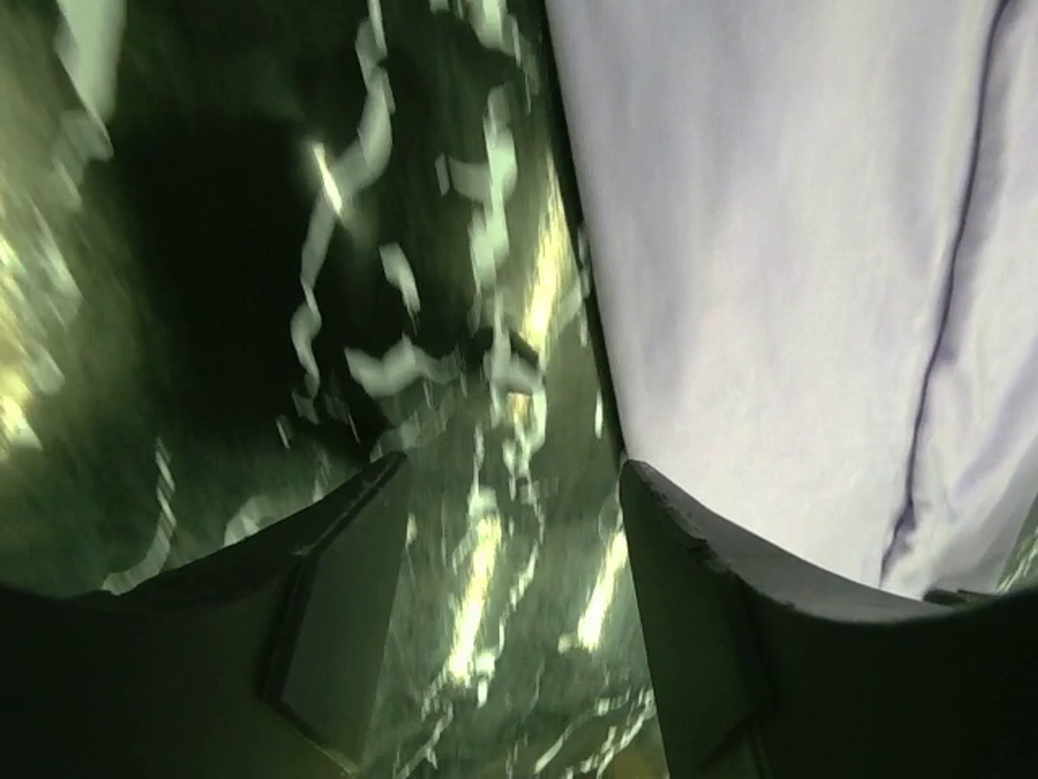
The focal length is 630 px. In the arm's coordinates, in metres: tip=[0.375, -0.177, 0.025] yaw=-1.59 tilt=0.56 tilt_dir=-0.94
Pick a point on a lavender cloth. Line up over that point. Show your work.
Lavender cloth: at (808, 171)
Going straight down, the gripper lands at: (488, 445)
Offset right in the image ≈ 0.086 m
Offset up in the image ≈ 0.062 m
Image right, in the arm's axes = (cos(yaw), sin(yaw)) = (cos(-1.59), sin(-1.59)) = (-0.019, -1.000)
Image up, in the arm's axes = (-sin(yaw), cos(yaw)) = (1.000, -0.019)
Move = offset right * image right + offset up * image up = 0.086 * (-0.019, -1.000) + 0.062 * (1.000, -0.019) = (0.060, -0.087) m
Target = tip + move = (0.375, -0.177) + (0.060, -0.087) = (0.435, -0.264) m
Length of the move = sqrt(0.060^2 + (-0.087)^2) = 0.106 m
Lined up already (within 0.02 m)? 0.106 >= 0.02, so no
